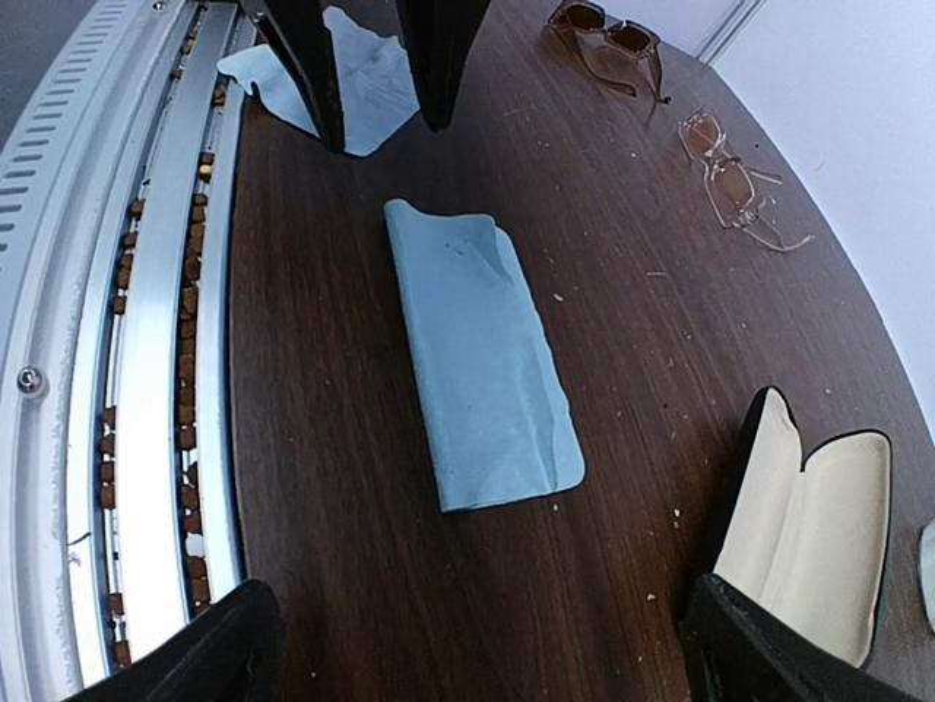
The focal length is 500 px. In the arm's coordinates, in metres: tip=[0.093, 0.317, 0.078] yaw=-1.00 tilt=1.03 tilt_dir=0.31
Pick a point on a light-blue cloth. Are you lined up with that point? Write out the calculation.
Light-blue cloth: at (494, 402)
Where the gripper would land if lowered vertically: (400, 617)
Gap right in the image ≈ 0.033 m
Gap up in the image ≈ 0.082 m
Image right, in the arm's axes = (cos(yaw), sin(yaw)) = (cos(-1.00), sin(-1.00)) = (0.540, -0.841)
Image up, in the arm's axes = (-sin(yaw), cos(yaw)) = (0.841, 0.540)
Move = gap right × image right + gap up × image up = 0.033 × (0.540, -0.841) + 0.082 × (0.841, 0.540) = (0.087, 0.017) m
New position = tip + move = (0.093, 0.317) + (0.087, 0.017) = (0.180, 0.334) m
Length of the move = √(0.087² + 0.017²) = 0.089 m
Lined up (within 0.02 m)? 0.089 ≥ 0.02, so no
